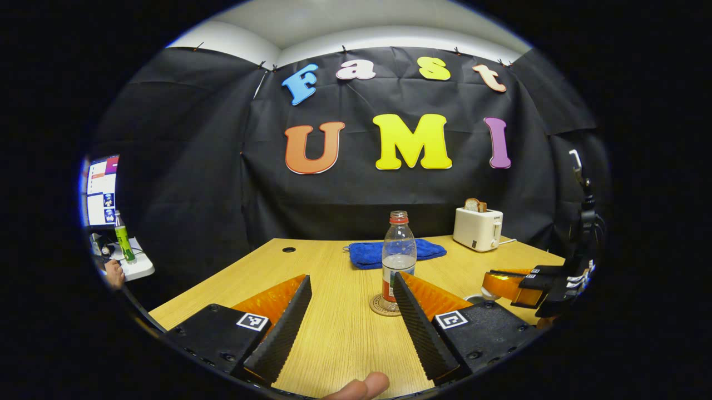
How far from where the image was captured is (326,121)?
29.48 inches

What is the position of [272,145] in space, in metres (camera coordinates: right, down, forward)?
(-0.397, -0.308, 0.735)

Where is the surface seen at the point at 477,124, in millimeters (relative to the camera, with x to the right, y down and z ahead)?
(607, -437, 639)

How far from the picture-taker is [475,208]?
582 millimetres

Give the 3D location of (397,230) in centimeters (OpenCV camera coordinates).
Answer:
(6.6, 5.1, 26.6)

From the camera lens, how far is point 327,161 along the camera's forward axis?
73.8cm

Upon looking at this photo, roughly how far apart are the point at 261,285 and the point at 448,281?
468 mm

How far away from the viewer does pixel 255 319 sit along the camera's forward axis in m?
0.063

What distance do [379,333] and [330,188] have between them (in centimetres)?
62.5

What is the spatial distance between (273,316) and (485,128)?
39.92 inches

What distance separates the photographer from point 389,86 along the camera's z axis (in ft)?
2.311

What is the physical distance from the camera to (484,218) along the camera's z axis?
49.1cm

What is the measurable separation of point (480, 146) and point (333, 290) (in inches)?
34.77

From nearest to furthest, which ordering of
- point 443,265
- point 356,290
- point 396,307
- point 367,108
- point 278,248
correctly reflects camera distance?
point 396,307
point 356,290
point 443,265
point 278,248
point 367,108

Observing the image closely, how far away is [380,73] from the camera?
70.8 cm

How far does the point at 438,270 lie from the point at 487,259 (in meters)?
0.206

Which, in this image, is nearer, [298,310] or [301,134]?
[298,310]

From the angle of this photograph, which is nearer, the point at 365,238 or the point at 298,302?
the point at 298,302

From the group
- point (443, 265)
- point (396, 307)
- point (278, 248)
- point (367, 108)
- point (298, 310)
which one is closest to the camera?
point (298, 310)

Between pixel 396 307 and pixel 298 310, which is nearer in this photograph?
pixel 298 310

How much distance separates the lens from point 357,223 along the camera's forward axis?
742 mm

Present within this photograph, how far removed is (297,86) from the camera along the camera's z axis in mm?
759

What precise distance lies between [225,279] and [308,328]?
0.284 meters
